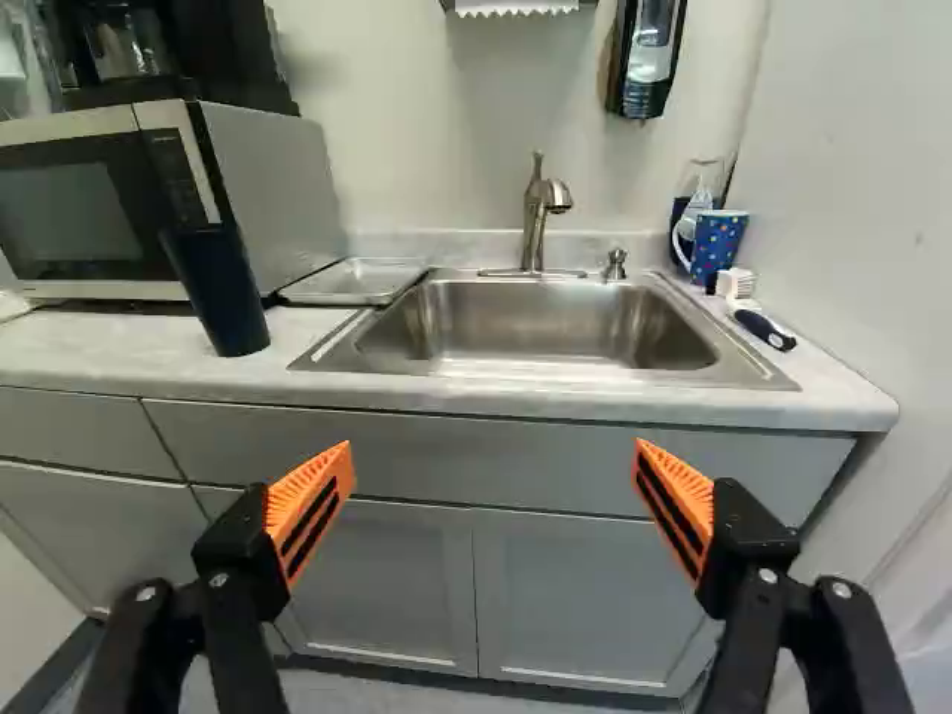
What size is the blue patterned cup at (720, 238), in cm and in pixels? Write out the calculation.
True span ≈ 11.0 cm
Endpoints: (716, 271), (724, 210)
Span in pixels = √((724 - 716)² + (271 - 210)²) = 62 px
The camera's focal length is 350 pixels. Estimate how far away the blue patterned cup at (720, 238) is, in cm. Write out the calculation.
Distance = focal length × true span / span in pixels = 350 × 11.0 / 62 = 62.1 cm
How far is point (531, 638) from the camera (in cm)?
62.7
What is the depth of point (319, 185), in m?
0.73
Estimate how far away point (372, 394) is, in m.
0.41
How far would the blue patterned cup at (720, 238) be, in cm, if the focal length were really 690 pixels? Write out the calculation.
Distance = focal length × true span / span in pixels = 690 × 11.0 / 62 = 122.4 cm
